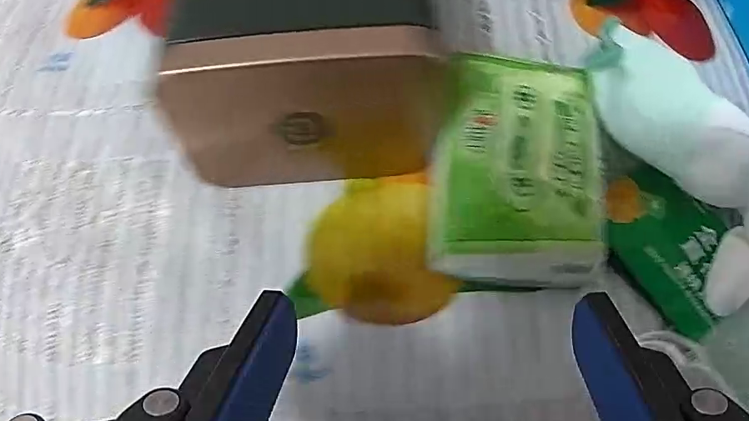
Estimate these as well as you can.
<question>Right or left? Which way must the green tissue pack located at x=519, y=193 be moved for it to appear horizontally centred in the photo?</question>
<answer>left</answer>
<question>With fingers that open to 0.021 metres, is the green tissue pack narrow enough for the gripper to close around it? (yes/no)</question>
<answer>no</answer>
